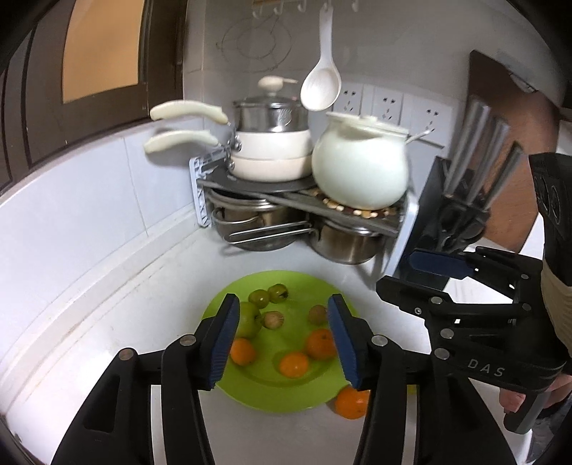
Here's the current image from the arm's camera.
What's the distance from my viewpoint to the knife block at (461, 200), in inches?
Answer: roughly 8.4in
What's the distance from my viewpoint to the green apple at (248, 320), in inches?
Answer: roughly 10.0in
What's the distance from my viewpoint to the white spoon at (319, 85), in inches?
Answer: roughly 11.9in
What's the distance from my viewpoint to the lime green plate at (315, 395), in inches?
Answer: roughly 8.0in
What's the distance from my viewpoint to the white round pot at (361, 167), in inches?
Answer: roughly 10.1in
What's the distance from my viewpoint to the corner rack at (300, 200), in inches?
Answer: roughly 13.3in
